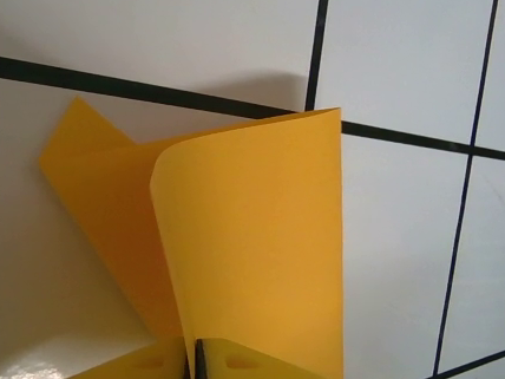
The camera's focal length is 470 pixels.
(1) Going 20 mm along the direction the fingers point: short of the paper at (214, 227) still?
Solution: Yes.
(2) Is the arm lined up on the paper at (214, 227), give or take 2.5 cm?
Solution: Yes.
